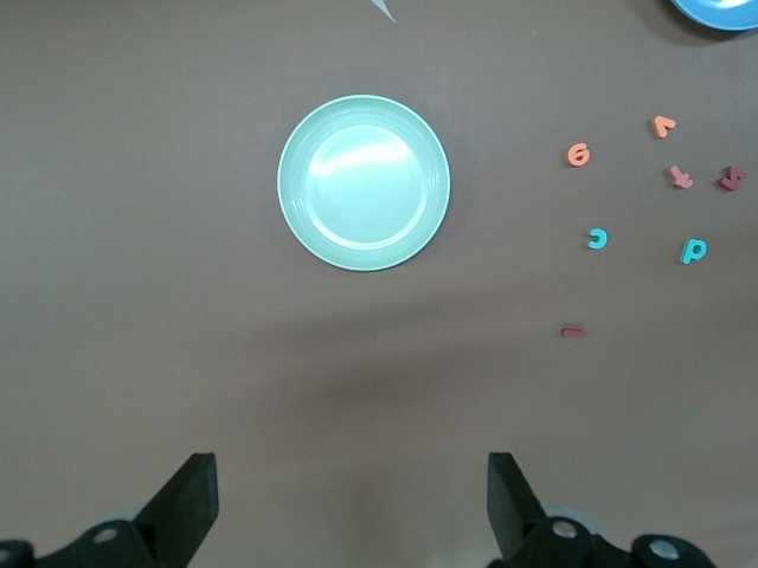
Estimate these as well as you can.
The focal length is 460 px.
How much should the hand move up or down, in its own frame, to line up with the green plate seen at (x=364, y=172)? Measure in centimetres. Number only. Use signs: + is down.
-16.7
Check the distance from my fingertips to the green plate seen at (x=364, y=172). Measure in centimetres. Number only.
42.8
